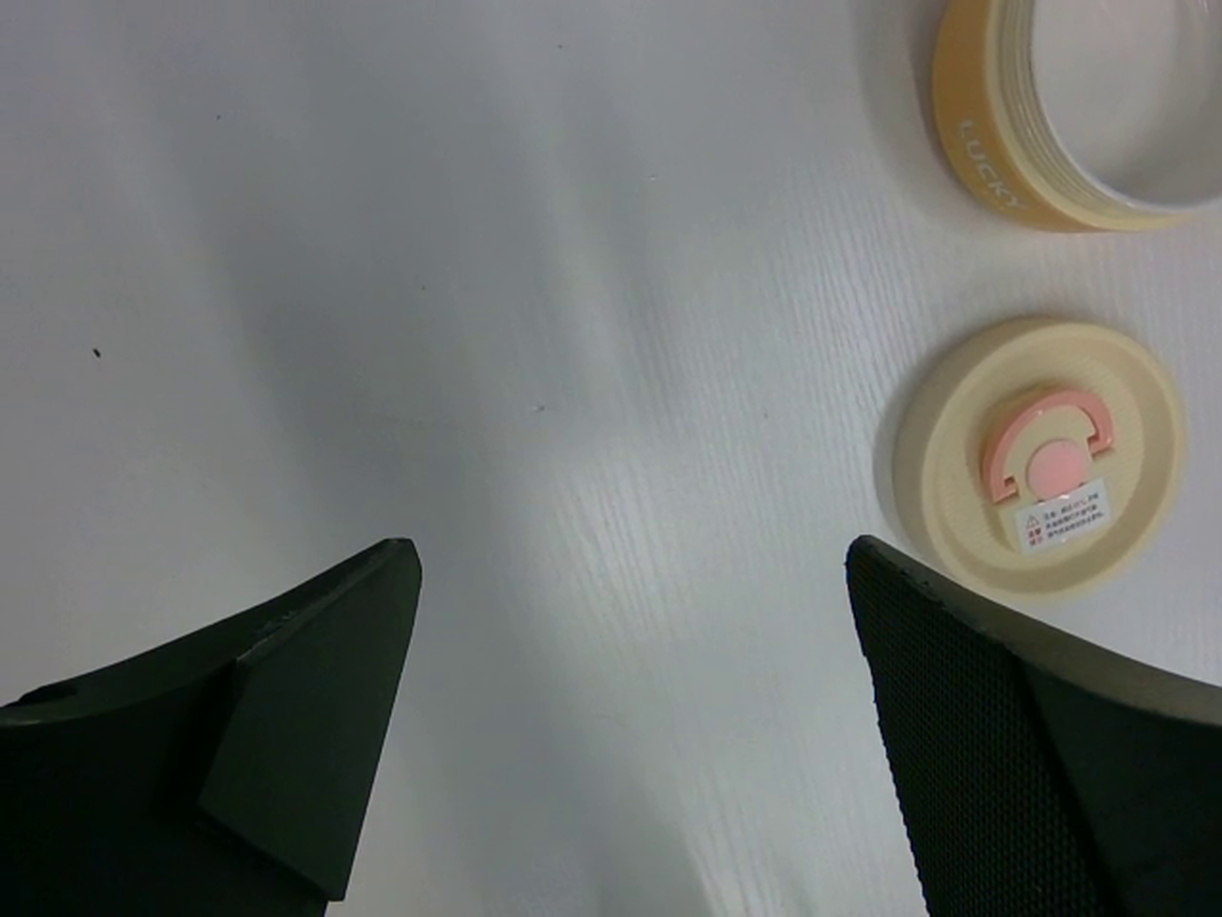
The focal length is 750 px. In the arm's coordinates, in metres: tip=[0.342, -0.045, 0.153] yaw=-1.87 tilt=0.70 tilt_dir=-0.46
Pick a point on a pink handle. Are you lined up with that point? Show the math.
Pink handle: at (999, 486)
Spot straight below the gripper: (581, 448)
Gap right in the image: about 0.161 m
Gap up in the image: about -0.017 m
Image right, in the arm's axes = (cos(yaw), sin(yaw)) = (cos(-1.87), sin(-1.87)) = (-0.295, -0.956)
Image up, in the arm's axes = (-sin(yaw), cos(yaw)) = (0.956, -0.295)
Move = gap right * image right + gap up * image up = 0.161 * (-0.295, -0.956) + (-0.017) * (0.956, -0.295) = (-0.064, -0.149) m
Target = tip + move = (0.342, -0.045) + (-0.064, -0.149) = (0.278, -0.194) m
Length of the move = sqrt((-0.064)^2 + (-0.149)^2) = 0.162 m
Lined up (within 0.02 m)? 0.162 >= 0.02, so no
